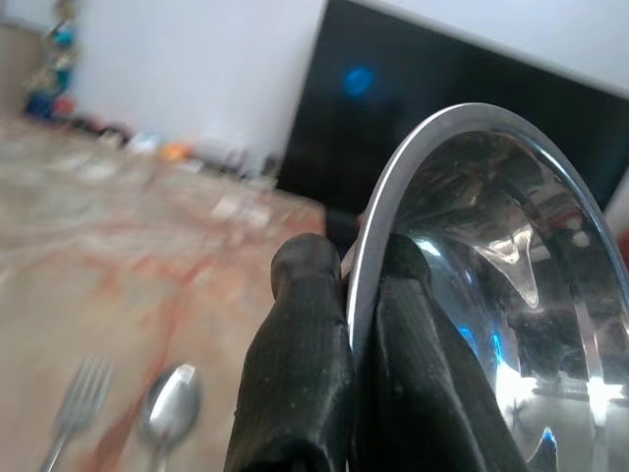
The distance between the lens and the fork @ (78,395) is 26.9 centimetres.
Measured point to point, the fork @ (78,395) and the spot at (553,279) are 29.7 centimetres apart.
The spot at (168,213) appears at a camera distance of 59.9 centimetres.
Of the spot at (72,439) and the spot at (241,323), the lower depth value goes to the spot at (72,439).
The distance separating the spot at (241,323) and the spot at (168,213) is roughly 27.1 centimetres.
In this image, the depth of the spot at (188,324) is roughly 37.8 centimetres.
Measured in 3D, the distance from the spot at (188,324) to the spot at (72,439) is 14.5 centimetres.
